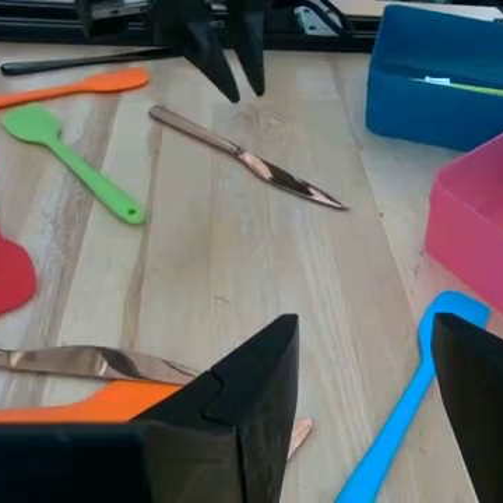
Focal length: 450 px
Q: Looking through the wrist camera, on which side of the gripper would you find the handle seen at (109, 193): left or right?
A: left
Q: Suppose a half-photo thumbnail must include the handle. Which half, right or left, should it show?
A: left
